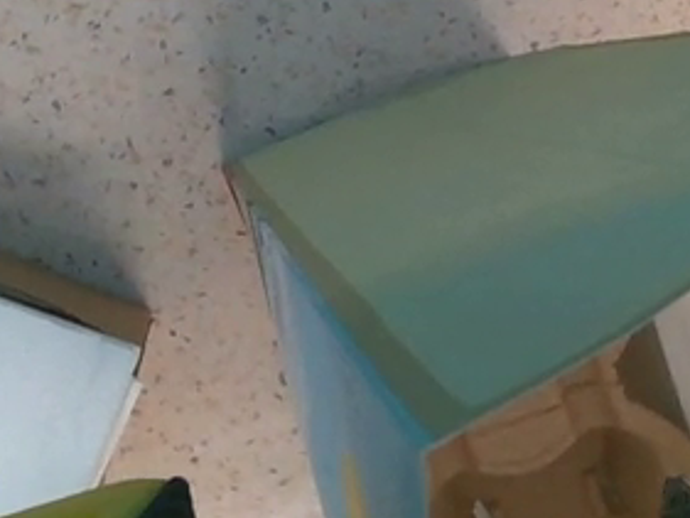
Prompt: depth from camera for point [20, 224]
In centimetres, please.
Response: I'd say 32.1 cm.

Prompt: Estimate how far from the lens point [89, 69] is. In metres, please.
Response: 0.316 m.

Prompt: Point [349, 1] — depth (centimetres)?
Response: Its depth is about 32.4 cm.

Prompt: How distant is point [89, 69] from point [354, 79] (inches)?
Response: Somewhere around 3.5 in.

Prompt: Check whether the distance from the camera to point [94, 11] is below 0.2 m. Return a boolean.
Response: false

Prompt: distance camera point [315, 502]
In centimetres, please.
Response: I'd estimate 35.3 cm.

